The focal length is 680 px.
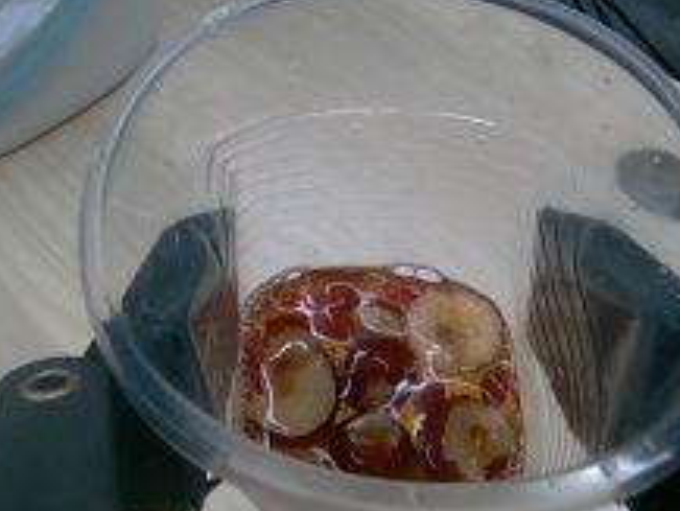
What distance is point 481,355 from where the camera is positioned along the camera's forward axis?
9.8 cm

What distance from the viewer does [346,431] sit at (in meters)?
0.094

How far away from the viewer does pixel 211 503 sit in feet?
0.753

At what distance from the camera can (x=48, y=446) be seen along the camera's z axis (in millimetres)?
60

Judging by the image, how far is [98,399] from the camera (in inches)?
2.65

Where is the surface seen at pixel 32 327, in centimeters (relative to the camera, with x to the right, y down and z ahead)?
(-12.0, 2.8, 26.3)

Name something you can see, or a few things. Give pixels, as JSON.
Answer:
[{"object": "clear plastic cup", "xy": [415, 296]}]

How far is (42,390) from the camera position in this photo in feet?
0.225

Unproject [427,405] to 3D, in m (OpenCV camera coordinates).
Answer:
(0.012, 0.021, 0.095)

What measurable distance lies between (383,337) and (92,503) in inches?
2.08

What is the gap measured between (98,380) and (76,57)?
274 mm

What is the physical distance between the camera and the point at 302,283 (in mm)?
106

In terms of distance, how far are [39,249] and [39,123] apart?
0.224 feet

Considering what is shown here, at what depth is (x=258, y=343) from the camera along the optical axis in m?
0.099
